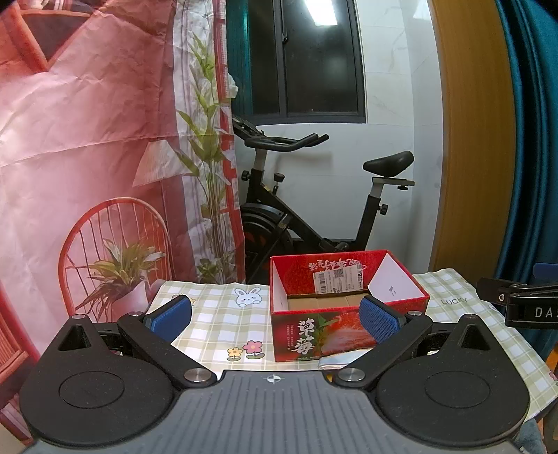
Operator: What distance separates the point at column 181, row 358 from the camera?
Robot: Judging by eye, the point at column 181, row 358 is 66 mm from the camera.
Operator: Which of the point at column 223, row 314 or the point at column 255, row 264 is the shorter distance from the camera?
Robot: Measured from the camera, the closer of the point at column 223, row 314 and the point at column 255, row 264 is the point at column 223, row 314.
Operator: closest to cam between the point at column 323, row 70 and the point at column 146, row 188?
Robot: Of the point at column 323, row 70 and the point at column 146, row 188, the shallower in depth is the point at column 146, row 188.
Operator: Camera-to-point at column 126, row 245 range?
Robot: The photo places the point at column 126, row 245 at a depth of 610 mm.
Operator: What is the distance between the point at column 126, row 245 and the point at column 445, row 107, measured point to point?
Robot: A string stretched from the point at column 126, row 245 to the point at column 445, row 107 would measure 1087 mm.
